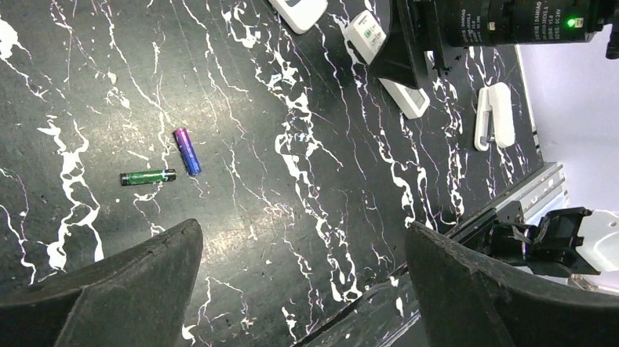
The off-center distance of the green battery near (162, 175) from the gripper centerline is 12 cm to the left.
To bring the tool in line with the purple battery near (180, 133), nudge it left.
The slim white plastic remote control near (298, 14) is located 29 cm from the end effector's fingertips.
To be level with the green battery near (162, 175), the gripper must still advance 11 cm.
Measured along the approach axis, the fingertips are short of the purple battery near (180, 133) by 14 cm.
